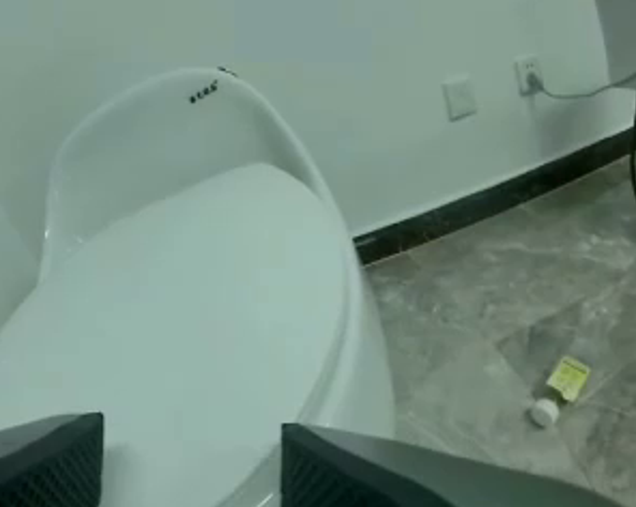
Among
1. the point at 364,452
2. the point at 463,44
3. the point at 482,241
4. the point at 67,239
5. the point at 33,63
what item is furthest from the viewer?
the point at 482,241

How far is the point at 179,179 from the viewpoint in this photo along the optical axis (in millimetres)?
420

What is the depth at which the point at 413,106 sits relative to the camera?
2.533 feet

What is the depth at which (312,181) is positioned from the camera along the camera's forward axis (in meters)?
0.346

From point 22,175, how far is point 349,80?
0.873 meters

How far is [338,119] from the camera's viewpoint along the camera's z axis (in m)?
0.749

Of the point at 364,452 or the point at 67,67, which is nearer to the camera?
the point at 364,452

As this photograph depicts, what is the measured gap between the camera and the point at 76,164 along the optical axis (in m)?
0.382

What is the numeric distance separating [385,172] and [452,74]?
0.953 feet

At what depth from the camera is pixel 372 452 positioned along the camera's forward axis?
73mm

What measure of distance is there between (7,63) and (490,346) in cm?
124.8

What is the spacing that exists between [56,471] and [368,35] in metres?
0.854

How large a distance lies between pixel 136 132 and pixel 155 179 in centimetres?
7.8

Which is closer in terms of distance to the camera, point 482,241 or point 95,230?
point 95,230

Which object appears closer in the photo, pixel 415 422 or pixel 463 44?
pixel 415 422

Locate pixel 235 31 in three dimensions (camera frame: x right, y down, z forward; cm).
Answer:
(-14.7, -49.0, 62.0)

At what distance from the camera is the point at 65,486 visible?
0.052 m

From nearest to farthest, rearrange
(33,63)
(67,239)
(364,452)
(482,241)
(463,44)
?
(364,452) < (67,239) < (33,63) < (463,44) < (482,241)

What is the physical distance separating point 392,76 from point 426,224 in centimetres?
38.2

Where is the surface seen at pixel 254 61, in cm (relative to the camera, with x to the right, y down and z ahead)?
(-11.5, -42.7, 65.7)

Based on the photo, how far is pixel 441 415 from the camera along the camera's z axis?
51.6 centimetres

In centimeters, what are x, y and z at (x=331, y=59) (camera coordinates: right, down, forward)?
(5.3, -43.0, 69.1)

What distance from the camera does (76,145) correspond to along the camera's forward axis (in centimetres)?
38.0
